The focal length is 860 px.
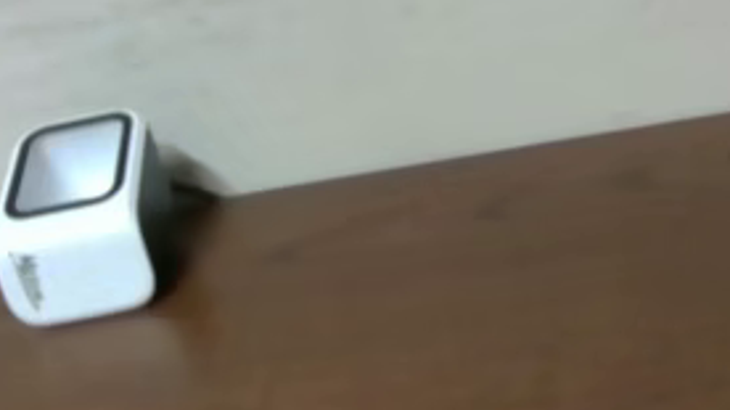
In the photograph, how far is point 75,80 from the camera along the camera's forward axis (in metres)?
0.616

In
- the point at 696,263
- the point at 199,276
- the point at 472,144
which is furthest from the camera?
the point at 472,144

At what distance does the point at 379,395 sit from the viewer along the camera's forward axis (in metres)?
0.398

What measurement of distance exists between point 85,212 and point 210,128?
0.140m

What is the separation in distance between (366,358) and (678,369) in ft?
0.499

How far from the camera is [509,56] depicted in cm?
58.2

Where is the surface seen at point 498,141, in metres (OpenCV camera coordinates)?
(0.096, -0.044, 0.610)

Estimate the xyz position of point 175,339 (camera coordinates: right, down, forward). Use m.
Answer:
(-0.103, 0.076, 0.487)

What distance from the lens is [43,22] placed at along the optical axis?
599mm

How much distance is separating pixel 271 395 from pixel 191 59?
272mm

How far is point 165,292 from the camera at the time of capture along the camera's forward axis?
0.539 metres

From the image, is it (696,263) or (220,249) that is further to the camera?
(220,249)

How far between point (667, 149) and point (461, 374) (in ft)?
0.839

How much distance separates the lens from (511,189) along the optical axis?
1.839 ft

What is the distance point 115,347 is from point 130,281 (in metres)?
0.041

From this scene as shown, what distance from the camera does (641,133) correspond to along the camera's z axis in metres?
0.592

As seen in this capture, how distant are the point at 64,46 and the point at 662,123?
1.344ft

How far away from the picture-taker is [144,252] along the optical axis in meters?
0.509

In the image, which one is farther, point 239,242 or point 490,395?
point 239,242

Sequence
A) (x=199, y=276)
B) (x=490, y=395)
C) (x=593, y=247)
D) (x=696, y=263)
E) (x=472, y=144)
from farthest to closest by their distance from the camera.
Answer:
(x=472, y=144), (x=199, y=276), (x=593, y=247), (x=696, y=263), (x=490, y=395)

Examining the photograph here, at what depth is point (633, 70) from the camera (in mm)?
579

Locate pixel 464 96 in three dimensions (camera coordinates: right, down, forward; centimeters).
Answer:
(7.0, -7.4, 59.8)
